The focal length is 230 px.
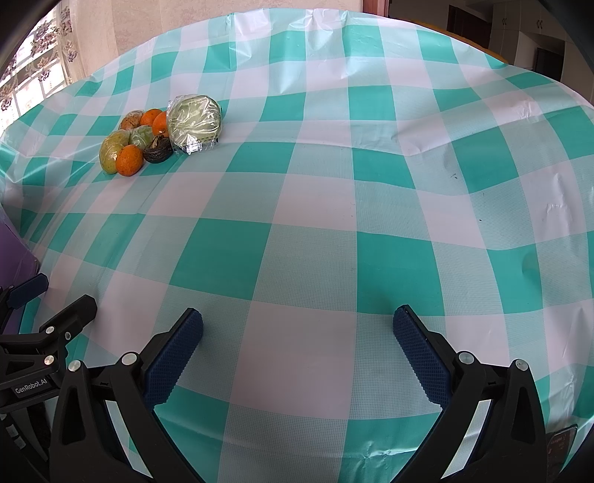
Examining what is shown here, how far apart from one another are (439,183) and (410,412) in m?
0.191

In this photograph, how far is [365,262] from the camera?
5.39 inches

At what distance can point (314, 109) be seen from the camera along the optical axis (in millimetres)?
252

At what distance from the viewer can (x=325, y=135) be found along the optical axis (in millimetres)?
229

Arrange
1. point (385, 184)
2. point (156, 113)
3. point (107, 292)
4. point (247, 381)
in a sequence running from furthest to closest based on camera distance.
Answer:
point (156, 113) → point (385, 184) → point (107, 292) → point (247, 381)

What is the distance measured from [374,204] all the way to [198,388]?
0.555 ft

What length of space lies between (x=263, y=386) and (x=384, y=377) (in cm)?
6.1

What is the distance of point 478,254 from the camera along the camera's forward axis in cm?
13.8

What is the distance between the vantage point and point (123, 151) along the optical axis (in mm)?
186

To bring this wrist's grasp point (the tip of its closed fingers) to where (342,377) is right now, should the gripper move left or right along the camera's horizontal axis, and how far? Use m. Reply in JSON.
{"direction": "right", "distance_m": 0.020}

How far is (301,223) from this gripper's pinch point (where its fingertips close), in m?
0.059

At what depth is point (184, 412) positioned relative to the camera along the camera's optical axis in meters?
0.084

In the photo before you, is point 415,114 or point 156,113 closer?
point 415,114

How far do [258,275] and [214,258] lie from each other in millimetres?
33

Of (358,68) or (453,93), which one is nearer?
(453,93)

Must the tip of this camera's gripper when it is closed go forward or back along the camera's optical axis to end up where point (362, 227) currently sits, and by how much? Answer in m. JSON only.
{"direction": "forward", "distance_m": 0.024}

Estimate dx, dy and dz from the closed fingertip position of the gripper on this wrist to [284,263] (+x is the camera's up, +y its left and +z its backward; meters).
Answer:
(0.027, 0.010, -0.009)

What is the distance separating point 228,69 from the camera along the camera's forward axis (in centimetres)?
27.0

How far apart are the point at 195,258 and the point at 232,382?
0.270 feet

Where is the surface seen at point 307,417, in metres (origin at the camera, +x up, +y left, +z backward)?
(-0.081, -0.004, -0.086)

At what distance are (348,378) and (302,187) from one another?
0.140m

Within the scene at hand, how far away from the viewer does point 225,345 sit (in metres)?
0.108

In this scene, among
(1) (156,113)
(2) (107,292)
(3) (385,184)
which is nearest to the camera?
(2) (107,292)

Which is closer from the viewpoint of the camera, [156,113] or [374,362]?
[374,362]

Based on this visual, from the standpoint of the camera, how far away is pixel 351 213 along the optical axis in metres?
0.161

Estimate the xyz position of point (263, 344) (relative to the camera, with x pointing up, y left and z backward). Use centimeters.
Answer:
(-5.0, 1.8, -10.9)

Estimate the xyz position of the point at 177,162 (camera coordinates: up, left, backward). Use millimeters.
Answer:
(92, 132, -211)
